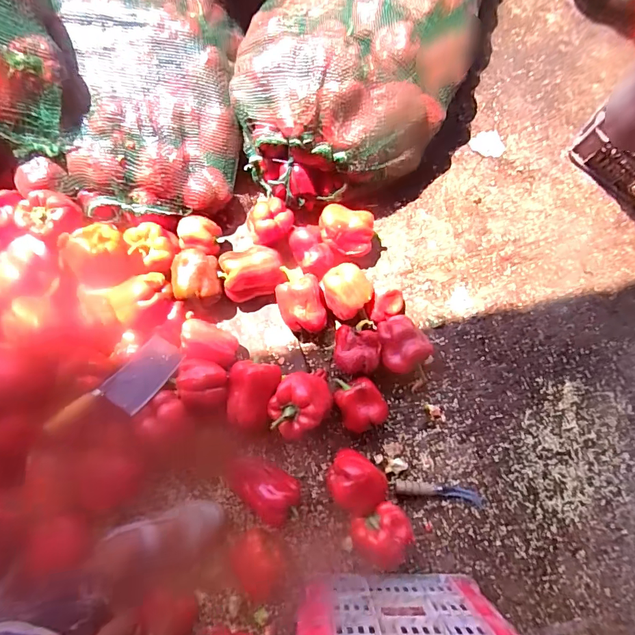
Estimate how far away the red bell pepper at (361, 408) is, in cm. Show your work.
Opposite edges: (338, 379), (359, 433)
True size ≈ 11.8 cm
Size in the image = √((359 - 338)² + (433 - 379)²) = 58 px
Focal length ≈ 430 px
Depth = focal length × true size / size in the image = 430 × 11.8 / 58 = 87.5 cm
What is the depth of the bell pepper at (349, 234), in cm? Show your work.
Opposite edges: (318, 227), (374, 227)
True size ≈ 11.9 cm
Size in the image = 374 - 318 = 56 px
Depth = focal length × true size / size in the image = 430 × 11.9 / 56 = 91.4 cm
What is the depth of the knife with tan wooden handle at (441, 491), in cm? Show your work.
Opposite edges: (389, 485), (481, 498)
True size ≈ 18.9 cm
Size in the image = √((481 - 389)² + (498 - 485)²) = 93 px
Depth = focal length × true size / size in the image = 430 × 18.9 / 93 = 87.4 cm
